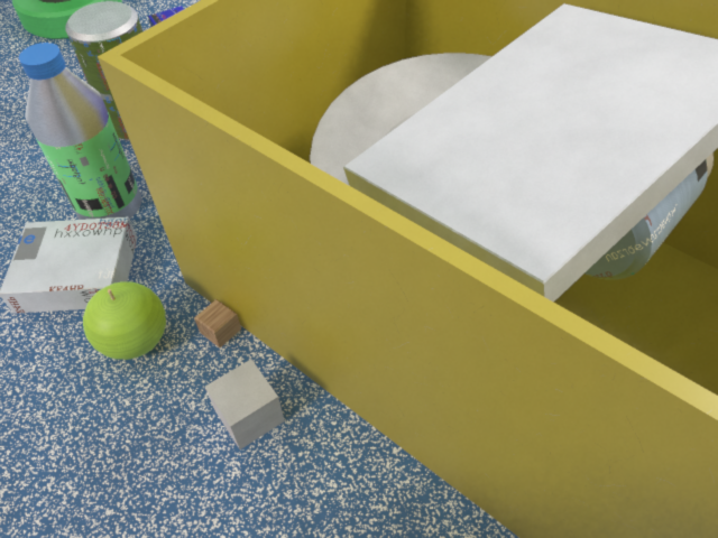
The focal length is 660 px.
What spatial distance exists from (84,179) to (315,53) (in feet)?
0.735

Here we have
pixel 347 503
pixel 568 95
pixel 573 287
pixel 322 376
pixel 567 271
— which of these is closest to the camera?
pixel 567 271

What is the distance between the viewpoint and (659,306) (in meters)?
0.527

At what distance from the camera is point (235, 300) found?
1.653 ft

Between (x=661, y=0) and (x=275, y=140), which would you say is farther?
(x=275, y=140)

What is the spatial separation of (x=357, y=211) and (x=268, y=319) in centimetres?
19.7

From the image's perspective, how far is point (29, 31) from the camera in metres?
0.817

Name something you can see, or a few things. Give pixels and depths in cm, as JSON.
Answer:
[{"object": "cube", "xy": [218, 323], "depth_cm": 50.6}, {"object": "block", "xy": [246, 404], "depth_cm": 44.6}, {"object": "bottle", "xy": [77, 137], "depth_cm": 52.9}, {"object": "box", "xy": [67, 263], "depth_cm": 54.3}]

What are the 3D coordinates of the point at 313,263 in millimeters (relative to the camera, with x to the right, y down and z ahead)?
(-26, -3, 372)

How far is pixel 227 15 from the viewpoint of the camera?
440 millimetres

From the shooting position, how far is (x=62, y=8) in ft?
2.599

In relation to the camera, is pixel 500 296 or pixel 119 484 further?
pixel 119 484

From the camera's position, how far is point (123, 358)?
49.4 cm

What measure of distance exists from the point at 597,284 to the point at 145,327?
1.184 ft

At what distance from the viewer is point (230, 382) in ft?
1.499

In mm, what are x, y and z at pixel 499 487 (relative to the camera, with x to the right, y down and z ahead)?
(84, 130, 392)

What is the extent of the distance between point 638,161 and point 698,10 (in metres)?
0.171

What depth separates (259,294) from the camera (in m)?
0.459
